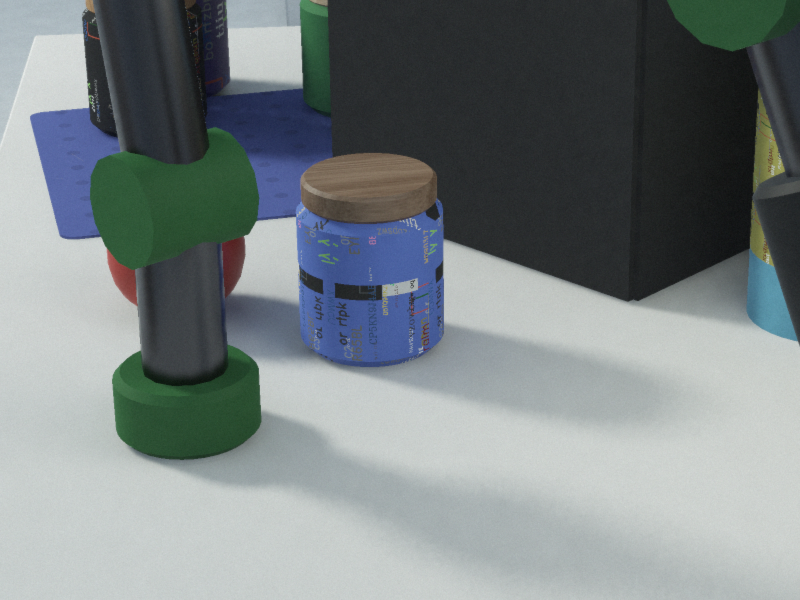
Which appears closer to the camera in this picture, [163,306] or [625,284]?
[163,306]

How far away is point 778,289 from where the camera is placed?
113.4 centimetres

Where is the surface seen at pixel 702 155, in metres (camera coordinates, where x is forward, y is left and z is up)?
(1.194, -0.175, 0.083)

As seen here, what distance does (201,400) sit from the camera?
1009 millimetres

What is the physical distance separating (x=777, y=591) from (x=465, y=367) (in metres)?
0.27

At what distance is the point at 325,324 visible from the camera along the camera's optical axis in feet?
3.64

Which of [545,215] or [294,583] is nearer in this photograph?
[294,583]

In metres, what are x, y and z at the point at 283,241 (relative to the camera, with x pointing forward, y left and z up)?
(1.285, 0.072, 0.036)

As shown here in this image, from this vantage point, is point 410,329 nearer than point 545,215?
Yes

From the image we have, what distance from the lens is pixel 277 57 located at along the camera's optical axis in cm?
164.6

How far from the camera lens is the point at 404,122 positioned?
1.27 m

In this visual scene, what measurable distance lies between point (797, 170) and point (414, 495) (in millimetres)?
384

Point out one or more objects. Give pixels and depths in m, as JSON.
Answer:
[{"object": "jar", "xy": [370, 259], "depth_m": 1.085}]

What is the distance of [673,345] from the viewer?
113.5cm

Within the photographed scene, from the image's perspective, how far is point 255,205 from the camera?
3.282 feet

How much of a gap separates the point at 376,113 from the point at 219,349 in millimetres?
311

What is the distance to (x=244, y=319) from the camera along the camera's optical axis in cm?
117.7

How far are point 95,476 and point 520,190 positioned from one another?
341 millimetres
